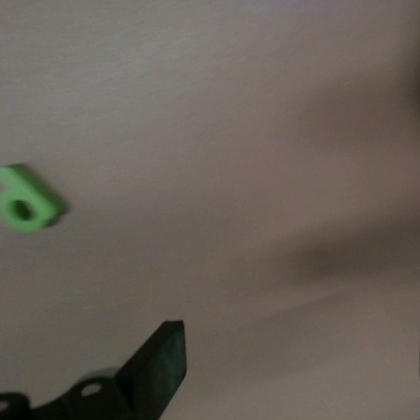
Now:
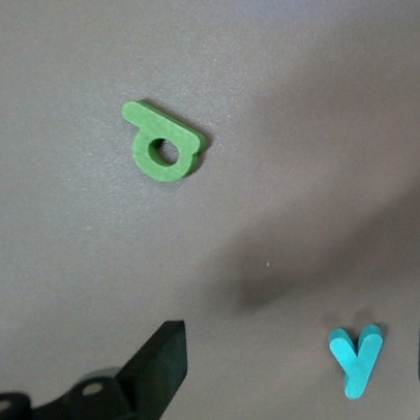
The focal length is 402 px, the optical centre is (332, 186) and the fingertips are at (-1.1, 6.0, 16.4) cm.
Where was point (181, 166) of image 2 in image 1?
[34, 223]
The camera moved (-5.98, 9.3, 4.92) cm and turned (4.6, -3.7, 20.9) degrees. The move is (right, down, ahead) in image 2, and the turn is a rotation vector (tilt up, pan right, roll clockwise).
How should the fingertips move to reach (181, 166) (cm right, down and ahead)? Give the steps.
Same point in image 1: (34, 223)
Lens distortion: small
Without the rotation = (34, 223) rotated by (-4.6, 3.7, -20.9) degrees = (104, 350)
Disparity in y = 350 - 166 = 184 px
Pixels from centre = 350 - 186 = 164 px
Depth = (focal length · move down - pixels from centre · move ahead) / disparity = (402 · 9.3 - 164 · 4.92) / 184 = (3738.6 - 806.88) / 184 = 2931.72 / 184 = 15.9 cm
Right of the camera = (x - centre x) · depth / focal length = (181 - 332) · 15.9 / 402 = -6.0 cm
Down from the camera = (y - centre y) · depth / focal length = (166 - 186) · 15.9 / 402 = -0.8 cm
Offset = (right, down, depth) - fingertips = (-6.0, -0.8, 15.9) - (-1.1, 6.0, 16.4) = (-4.9, -6.8, -0.5) cm
Between the fingers? no
